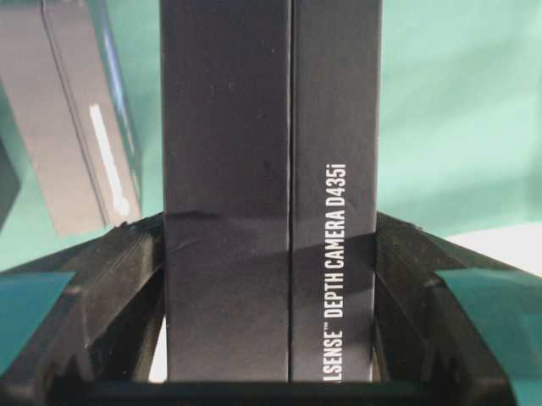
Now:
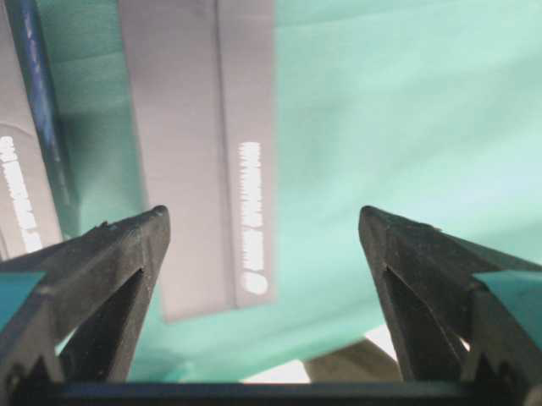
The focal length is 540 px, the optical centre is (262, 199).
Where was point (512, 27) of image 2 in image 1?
[470, 23]
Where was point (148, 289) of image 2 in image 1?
moved
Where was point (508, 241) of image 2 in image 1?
[483, 196]
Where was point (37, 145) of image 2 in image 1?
[113, 112]
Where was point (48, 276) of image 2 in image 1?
on the gripper
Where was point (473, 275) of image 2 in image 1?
on the gripper
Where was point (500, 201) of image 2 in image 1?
[473, 163]
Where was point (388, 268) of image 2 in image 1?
on the gripper
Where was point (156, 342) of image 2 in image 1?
hidden
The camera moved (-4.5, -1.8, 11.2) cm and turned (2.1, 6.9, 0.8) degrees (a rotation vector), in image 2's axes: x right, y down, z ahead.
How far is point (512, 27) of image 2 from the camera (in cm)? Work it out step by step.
Match in image 1: (470, 23)
Lens distortion: small
Without the rotation = (470, 23) rotated by (-2.1, -6.9, -0.8) degrees = (394, 48)
Shift in x = 394 - 512 = -118 px
Pixels from centre = 394 - 262 = 132 px
Depth = (focal length × move right - pixels from centre × move ahead) / shift = (540 × (-4.5) - 132 × 11.2) / (-118) = (-2430 - 1478.4) / (-118) = -3908.4 / (-118) = 33.1 cm
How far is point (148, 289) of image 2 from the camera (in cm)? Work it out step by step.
Match in image 1: it moved, so can't triangulate
Depth by eye ≈ 15.9 cm
